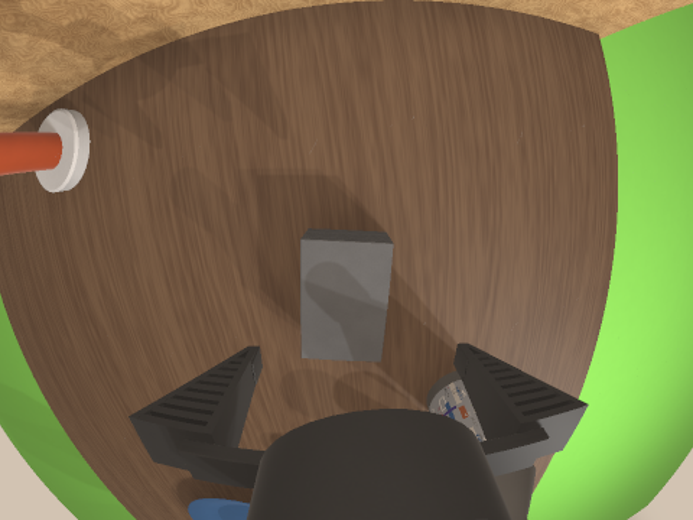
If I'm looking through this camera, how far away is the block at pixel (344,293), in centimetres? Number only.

21.3

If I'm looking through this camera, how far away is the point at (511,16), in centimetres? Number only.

18.8

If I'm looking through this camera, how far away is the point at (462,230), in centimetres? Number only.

24.3

